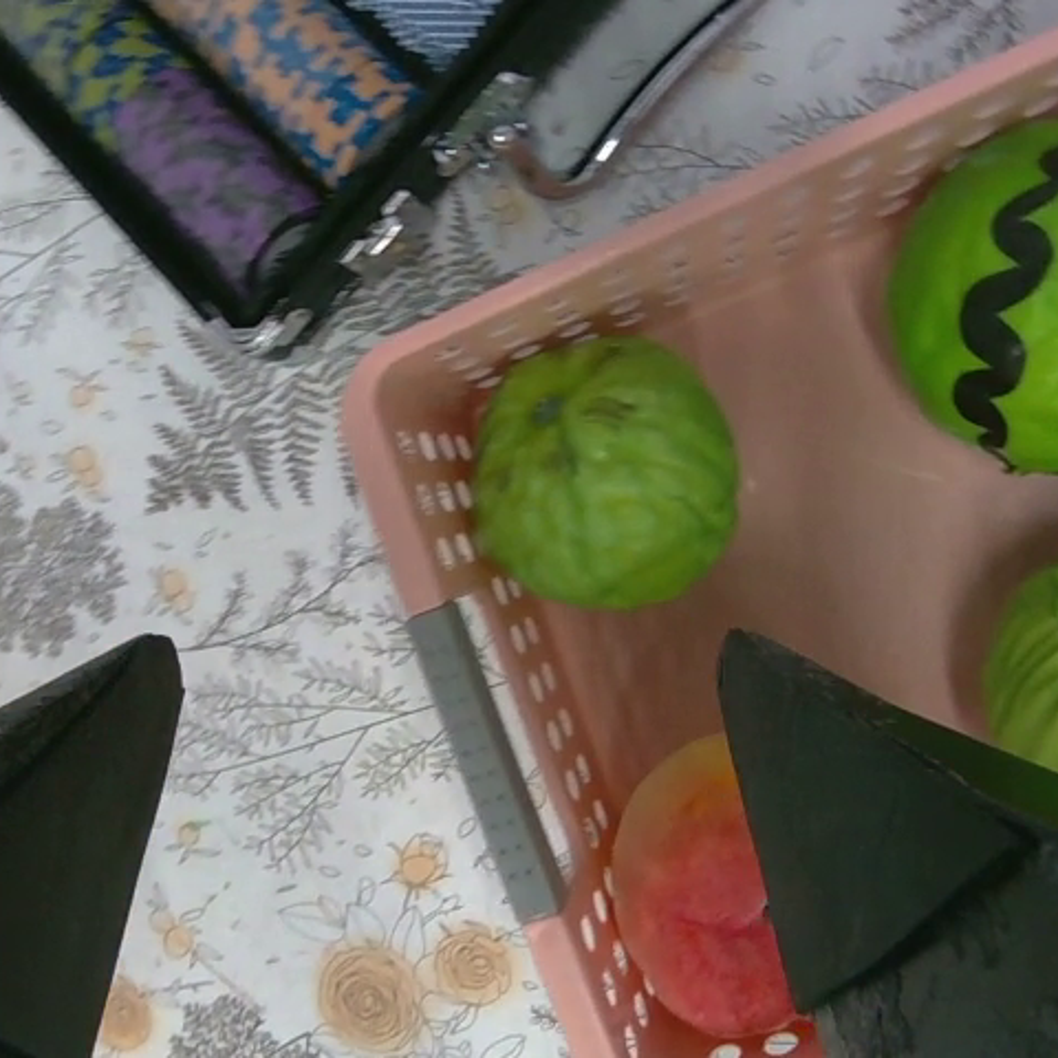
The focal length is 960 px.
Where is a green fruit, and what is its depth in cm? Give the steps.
Location: (609, 474)
Opposite edges: (606, 338), (606, 607)
Span in the image = 607 - 338 = 269 px
Real span ~ 6.9 cm
Distance = focal length * real span / span in the image = 960 * 6.9 / 269 = 24.6 cm
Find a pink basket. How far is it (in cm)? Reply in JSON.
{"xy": [737, 276], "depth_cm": 26.9}
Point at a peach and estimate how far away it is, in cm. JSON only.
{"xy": [686, 869], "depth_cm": 22.7}
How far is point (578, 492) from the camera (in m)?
0.23
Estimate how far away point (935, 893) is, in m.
0.08
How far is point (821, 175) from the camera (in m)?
0.21
